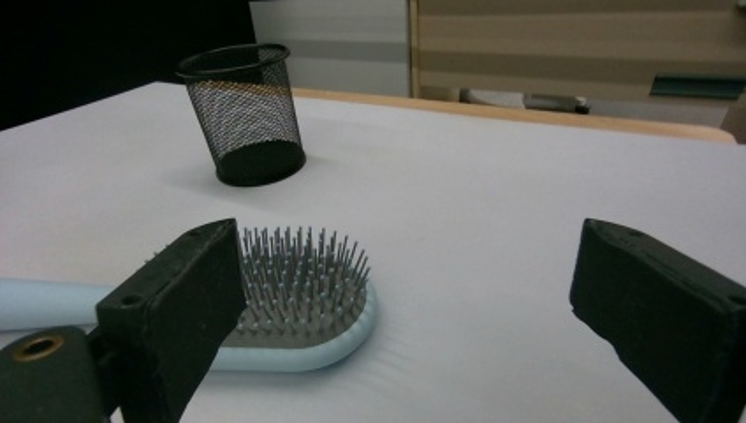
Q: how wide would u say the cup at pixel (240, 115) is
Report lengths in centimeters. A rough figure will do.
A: 8 centimetres.
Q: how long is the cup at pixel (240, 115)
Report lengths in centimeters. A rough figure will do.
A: 13 centimetres.
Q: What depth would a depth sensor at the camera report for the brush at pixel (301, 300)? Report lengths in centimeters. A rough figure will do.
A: 18 centimetres.
